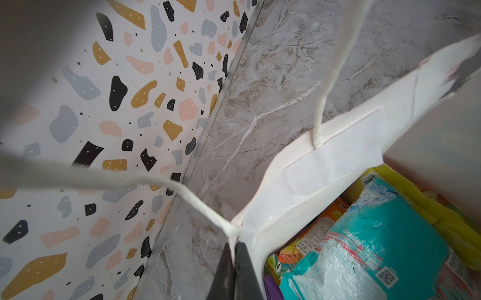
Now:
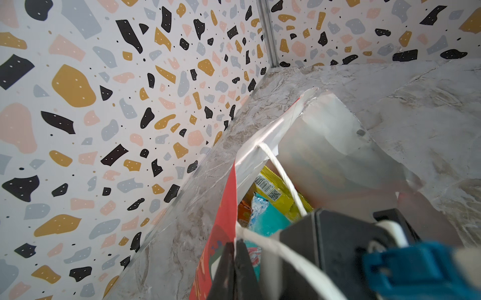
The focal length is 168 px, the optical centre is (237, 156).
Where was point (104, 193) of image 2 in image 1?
[87, 213]
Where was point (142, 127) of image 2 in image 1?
[114, 108]
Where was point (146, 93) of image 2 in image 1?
[104, 52]
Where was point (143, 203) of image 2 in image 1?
[143, 205]
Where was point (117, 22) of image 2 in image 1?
out of view
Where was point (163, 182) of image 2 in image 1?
[161, 174]
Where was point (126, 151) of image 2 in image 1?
[101, 148]
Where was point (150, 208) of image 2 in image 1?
[152, 207]
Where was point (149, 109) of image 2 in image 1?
[116, 78]
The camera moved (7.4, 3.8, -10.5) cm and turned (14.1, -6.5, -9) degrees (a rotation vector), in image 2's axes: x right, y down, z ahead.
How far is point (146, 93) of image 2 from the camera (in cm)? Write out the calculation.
In image 1: (104, 52)
Lens distortion: small, but non-square pixels can throw off triangulation
Depth ≈ 39.9 cm
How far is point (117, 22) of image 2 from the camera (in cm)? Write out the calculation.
In image 1: out of view, so can't triangulate
Depth ≈ 32.8 cm
